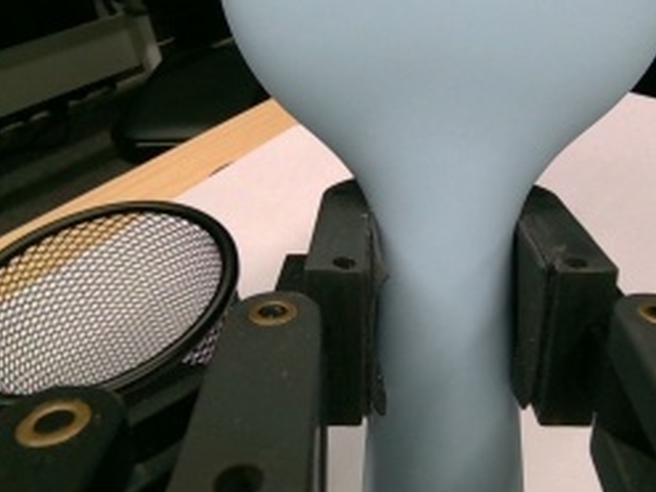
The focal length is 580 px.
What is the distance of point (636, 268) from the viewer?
29.6 cm

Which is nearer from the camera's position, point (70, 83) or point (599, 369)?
point (599, 369)

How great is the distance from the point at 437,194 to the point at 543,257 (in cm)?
1.9

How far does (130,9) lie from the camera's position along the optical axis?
158.8 cm

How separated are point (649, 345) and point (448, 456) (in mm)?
43

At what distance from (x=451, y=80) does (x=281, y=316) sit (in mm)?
42

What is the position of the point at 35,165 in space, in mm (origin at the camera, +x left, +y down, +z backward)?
(862, -243, -1814)

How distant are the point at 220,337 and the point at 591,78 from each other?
0.065 meters

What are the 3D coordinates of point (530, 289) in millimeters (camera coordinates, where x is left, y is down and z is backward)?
(-31, 7, -86)

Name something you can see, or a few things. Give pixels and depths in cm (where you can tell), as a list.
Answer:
- round mesh strainer (88, 300)
- pale blue hairbrush (451, 109): 8.5 cm

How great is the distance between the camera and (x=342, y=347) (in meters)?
0.082

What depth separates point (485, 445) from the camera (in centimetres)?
9.5

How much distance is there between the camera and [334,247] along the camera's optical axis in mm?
86

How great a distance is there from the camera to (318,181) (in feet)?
1.306

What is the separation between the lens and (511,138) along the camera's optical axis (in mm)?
87

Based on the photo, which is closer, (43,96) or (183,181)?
(183,181)

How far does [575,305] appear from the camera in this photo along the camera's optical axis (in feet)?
0.258
